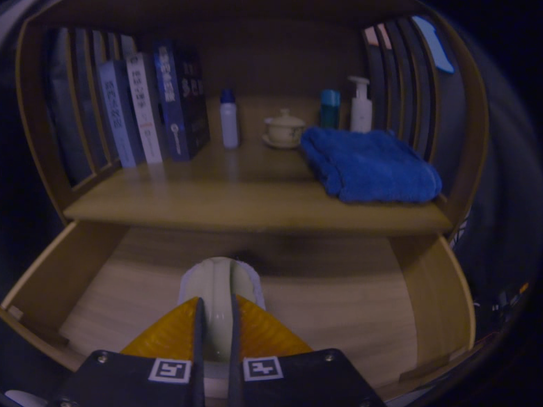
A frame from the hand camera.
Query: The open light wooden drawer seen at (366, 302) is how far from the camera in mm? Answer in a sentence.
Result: Looking through the camera, the open light wooden drawer seen at (366, 302) is about 269mm away.
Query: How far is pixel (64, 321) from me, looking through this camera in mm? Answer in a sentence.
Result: Pixel (64, 321) lies at roughly 175mm from the camera.
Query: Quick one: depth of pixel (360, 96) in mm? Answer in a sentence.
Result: The estimated depth of pixel (360, 96) from the camera is 393mm.
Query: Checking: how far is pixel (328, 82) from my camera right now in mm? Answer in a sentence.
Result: In camera coordinates, pixel (328, 82) has a depth of 446mm.
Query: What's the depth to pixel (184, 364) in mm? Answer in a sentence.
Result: The photo places pixel (184, 364) at a depth of 54mm.
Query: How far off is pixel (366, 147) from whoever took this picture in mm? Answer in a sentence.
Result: From the look of it, pixel (366, 147) is 309mm from the camera.
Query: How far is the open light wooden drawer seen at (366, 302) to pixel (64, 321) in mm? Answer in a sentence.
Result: The estimated distance from pixel (64, 321) to the open light wooden drawer seen at (366, 302) is 431mm.
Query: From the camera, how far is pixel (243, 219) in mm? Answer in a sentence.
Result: Pixel (243, 219) sits 237mm from the camera.
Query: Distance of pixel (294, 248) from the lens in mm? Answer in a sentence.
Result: From the lens, pixel (294, 248) is about 364mm away.
